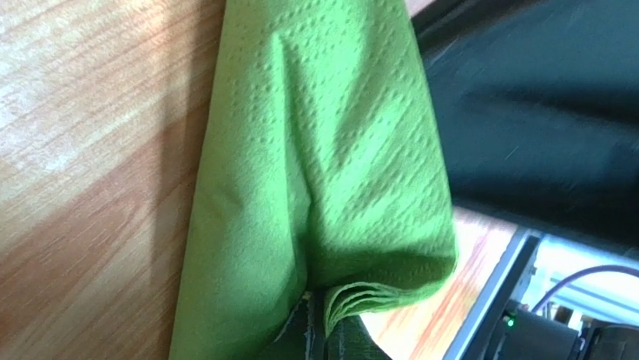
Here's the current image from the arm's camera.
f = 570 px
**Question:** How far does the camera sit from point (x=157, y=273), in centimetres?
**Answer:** ~10.5 cm

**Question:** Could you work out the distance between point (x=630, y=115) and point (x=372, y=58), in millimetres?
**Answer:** ~46 mm

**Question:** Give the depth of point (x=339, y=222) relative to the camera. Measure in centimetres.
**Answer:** ~10.8 cm

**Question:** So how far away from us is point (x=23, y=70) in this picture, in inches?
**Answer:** ~2.9 in

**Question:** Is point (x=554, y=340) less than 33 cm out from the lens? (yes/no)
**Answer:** No

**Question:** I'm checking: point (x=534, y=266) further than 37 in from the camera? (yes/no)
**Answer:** No

